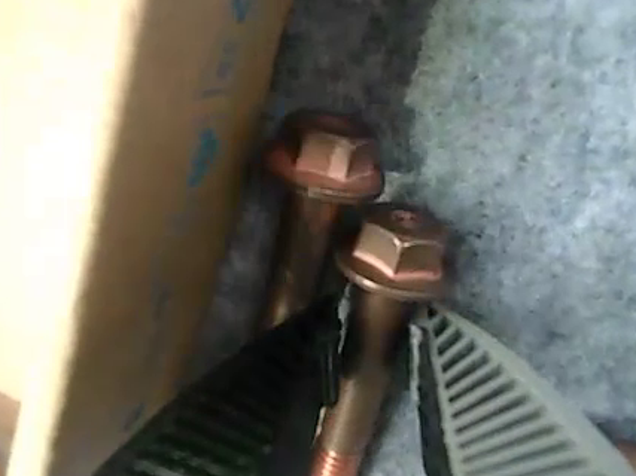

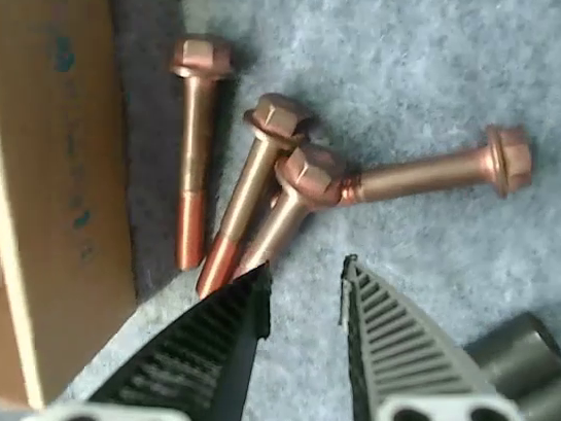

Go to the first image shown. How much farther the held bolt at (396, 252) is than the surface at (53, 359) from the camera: 2.2cm.
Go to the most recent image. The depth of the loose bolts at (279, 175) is 12.6cm.
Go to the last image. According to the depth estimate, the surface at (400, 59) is 12.9cm from the camera.
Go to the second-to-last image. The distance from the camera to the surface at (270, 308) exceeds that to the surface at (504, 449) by 3.6cm.
